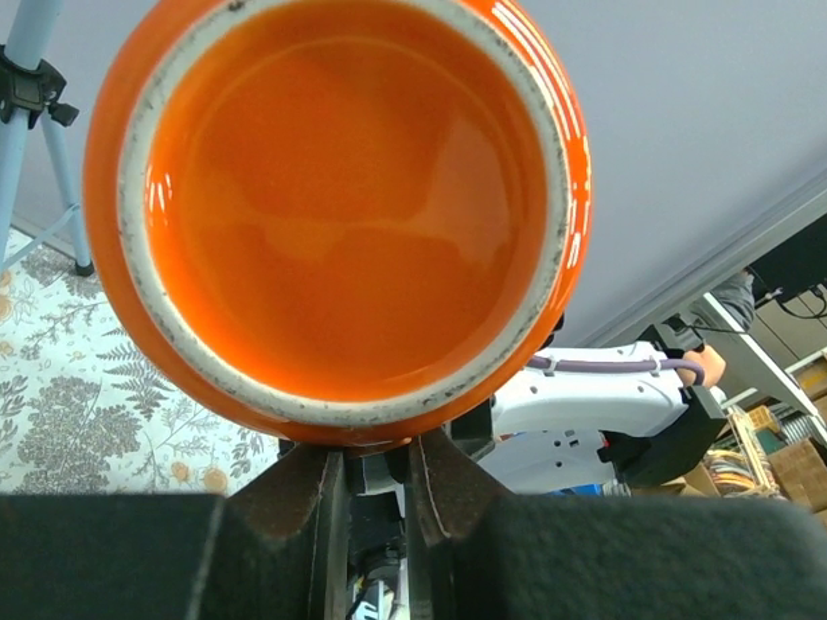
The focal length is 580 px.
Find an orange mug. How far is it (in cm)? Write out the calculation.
Location: (338, 168)
Edge pixels: (86, 223), (588, 223)
Size in pixels = 588 - 86 = 502 px
Real size ≈ 8.1 cm
Distance from the camera = focal length · real size / size in pixels = 580 · 8.1 / 502 = 9.4 cm
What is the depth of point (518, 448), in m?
0.508
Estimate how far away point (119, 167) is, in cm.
8.7
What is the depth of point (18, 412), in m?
0.522
